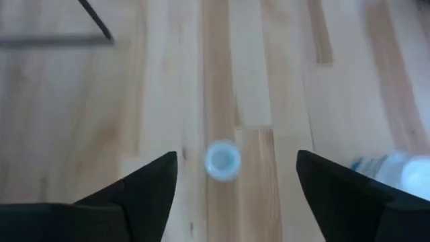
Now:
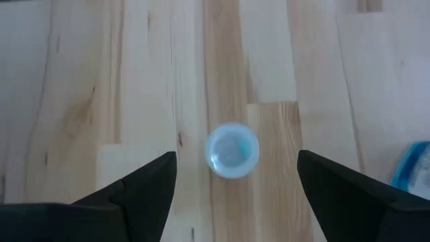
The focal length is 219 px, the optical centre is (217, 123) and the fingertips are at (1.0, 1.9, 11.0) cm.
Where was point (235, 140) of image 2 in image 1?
[225, 153]
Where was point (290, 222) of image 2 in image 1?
[266, 217]
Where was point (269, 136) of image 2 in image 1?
[250, 152]
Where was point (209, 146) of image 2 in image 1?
[206, 156]
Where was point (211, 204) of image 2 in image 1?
[206, 203]
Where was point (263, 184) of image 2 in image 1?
[246, 188]
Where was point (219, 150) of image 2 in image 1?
[214, 159]
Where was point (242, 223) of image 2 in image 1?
[230, 218]
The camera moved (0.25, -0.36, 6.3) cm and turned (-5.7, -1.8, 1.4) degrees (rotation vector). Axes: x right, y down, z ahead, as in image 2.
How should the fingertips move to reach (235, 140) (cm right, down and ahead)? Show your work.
In image 1: (225, 153)
Lens distortion: small
Corrected for the turn = (225, 153) rotated by (5.7, 1.8, -1.4) degrees = (232, 131)
Shift in y = 131 - 140 = -9 px, too small to triangulate
Estimated depth ≈ 12.2 cm
Right of the camera = (x - centre x) × depth / focal length = (235 - 217) × 12.2 / 219 = 1.0 cm
Down from the camera = (y - centre y) × depth / focal length = (140 - 123) × 12.2 / 219 = 0.9 cm
From the fingertips = (right, down, depth) - fingertips = (1.0, 0.9, 12.2) - (1.0, 1.9, 11.0) = (0.0, -1.0, 1.2) cm
Between the fingers? maybe
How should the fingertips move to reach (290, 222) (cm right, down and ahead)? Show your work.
In image 1: (266, 217)
Lens distortion: small
Corrected for the turn = (266, 217) rotated by (5.7, 1.8, -1.4) degrees = (273, 192)
Shift in y = 192 - 222 = -30 px
Pixels from centre = 192 - 123 = 69 px
Depth = (focal length × move down - pixels from centre × move ahead) / shift = (219 × (-0.36) - 69 × 6.3) / (-30) = (-78.84 - 434.7) / (-30) = -513.54 / (-30) = 17.1 cm
Right of the camera = (x - centre x) × depth / focal length = (290 - 217) × 17.1 / 219 = 5.7 cm
Down from the camera = (y - centre y) × depth / focal length = (222 - 123) × 17.1 / 219 = 7.7 cm
From the fingertips = (right, down, depth) - fingertips = (5.7, 7.7, 17.1) - (1.0, 1.9, 11.0) = (4.7, 5.8, 6.1) cm
Between the fingers? no
